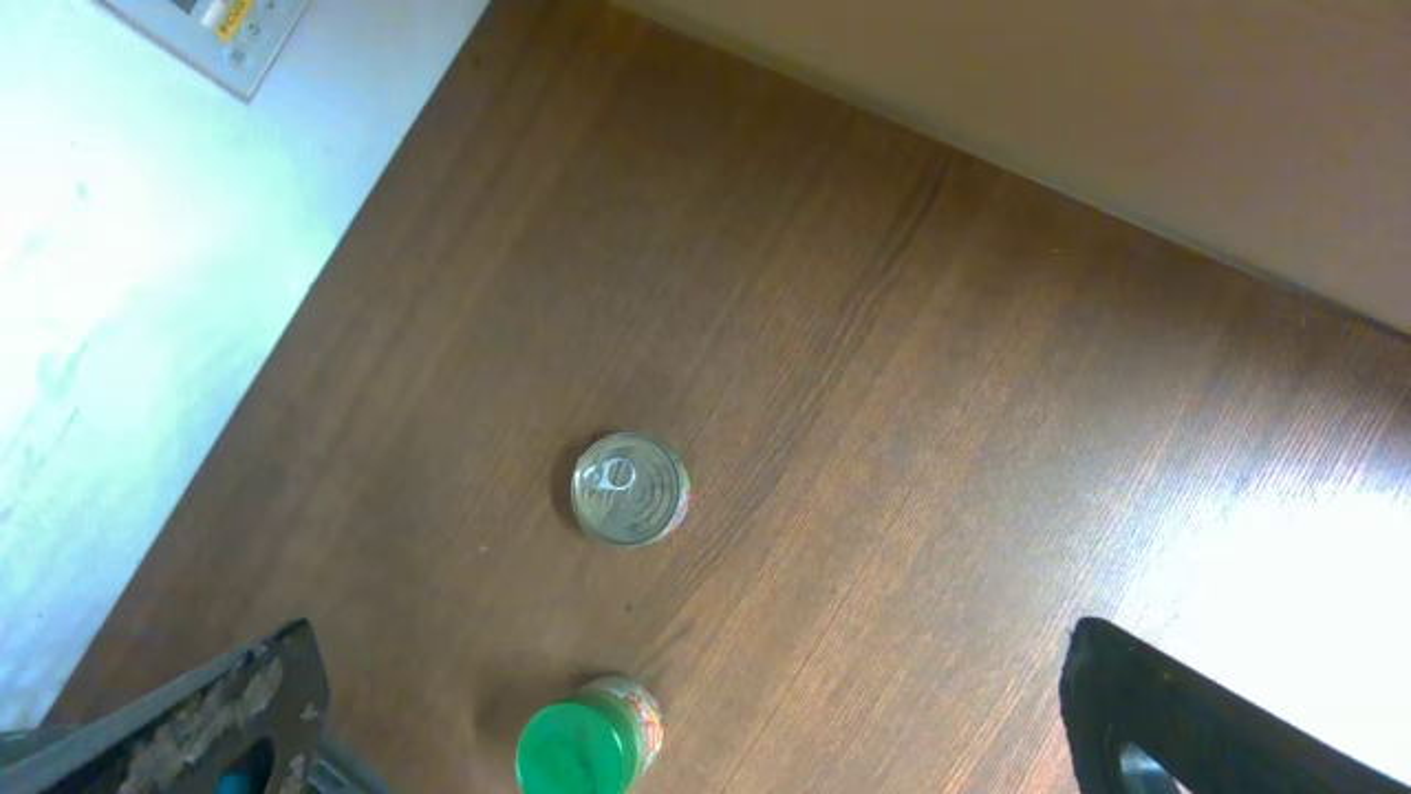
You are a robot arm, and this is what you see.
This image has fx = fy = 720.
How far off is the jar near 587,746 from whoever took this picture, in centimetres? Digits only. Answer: 39.9
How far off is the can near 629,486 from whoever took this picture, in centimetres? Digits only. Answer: 47.5
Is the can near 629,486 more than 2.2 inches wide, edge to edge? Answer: Yes.
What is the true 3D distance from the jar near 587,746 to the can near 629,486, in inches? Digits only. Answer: 6.2
